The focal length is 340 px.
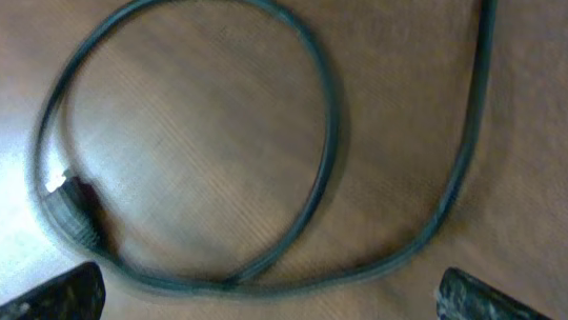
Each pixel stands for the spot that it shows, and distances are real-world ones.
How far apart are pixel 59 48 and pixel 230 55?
4.29 inches

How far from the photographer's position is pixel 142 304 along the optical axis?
160 mm

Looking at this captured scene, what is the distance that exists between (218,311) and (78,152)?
4.46 inches

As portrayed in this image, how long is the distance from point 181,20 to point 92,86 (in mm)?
62

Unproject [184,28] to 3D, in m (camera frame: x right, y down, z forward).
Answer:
(-0.053, -0.070, 0.180)

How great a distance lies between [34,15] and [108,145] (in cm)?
10.6

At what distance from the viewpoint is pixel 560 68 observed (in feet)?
0.460

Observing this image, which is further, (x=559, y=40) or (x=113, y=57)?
(x=113, y=57)

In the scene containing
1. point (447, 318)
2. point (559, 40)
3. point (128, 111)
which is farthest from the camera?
point (128, 111)

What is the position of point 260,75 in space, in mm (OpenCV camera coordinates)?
(-12, -41, 167)

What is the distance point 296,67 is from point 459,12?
7.5 centimetres

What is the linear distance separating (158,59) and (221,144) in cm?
6.1

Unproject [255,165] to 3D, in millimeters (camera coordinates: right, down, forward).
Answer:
(-14, 3, 160)

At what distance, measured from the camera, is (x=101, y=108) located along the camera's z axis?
183 mm

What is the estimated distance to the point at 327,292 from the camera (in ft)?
0.472

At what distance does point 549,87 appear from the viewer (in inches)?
5.50

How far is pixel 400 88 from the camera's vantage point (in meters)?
0.152

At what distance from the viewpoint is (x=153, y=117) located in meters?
0.175

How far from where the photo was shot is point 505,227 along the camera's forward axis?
134mm

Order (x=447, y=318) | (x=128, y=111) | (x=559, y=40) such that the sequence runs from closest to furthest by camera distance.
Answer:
(x=447, y=318)
(x=559, y=40)
(x=128, y=111)

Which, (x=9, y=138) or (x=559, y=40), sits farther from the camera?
(x=9, y=138)

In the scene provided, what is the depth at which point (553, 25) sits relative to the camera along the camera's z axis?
0.143m

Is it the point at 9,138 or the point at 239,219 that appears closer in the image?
the point at 239,219
